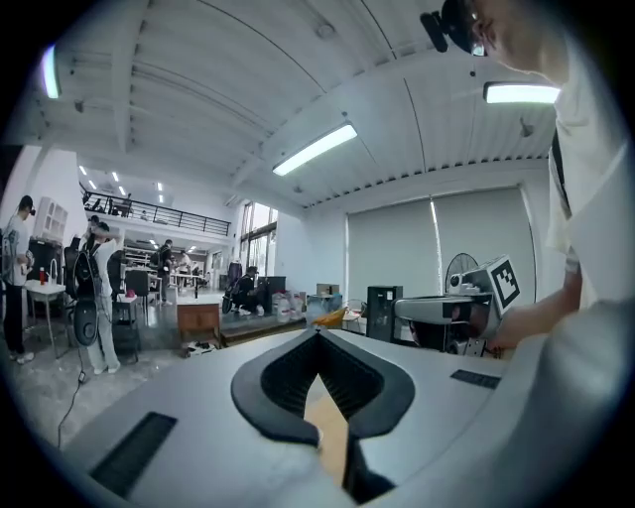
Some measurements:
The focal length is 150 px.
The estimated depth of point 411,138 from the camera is 153.3 centimeters.
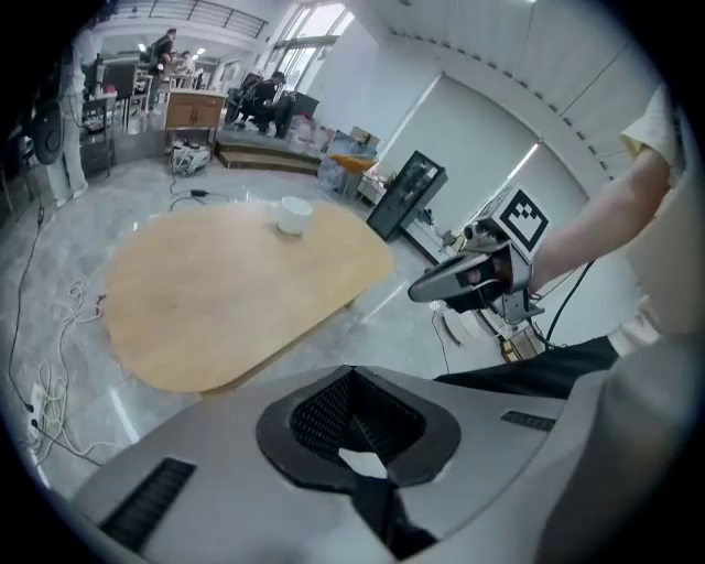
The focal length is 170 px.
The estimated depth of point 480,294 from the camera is 18.1 centimeters.
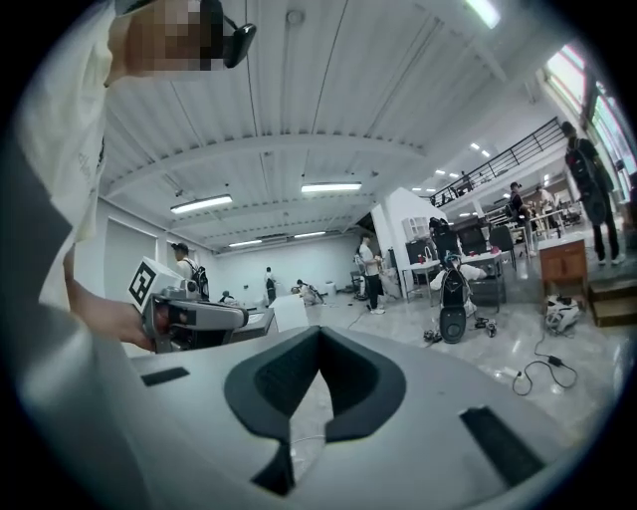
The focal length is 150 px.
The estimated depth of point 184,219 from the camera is 300.0 centimeters.
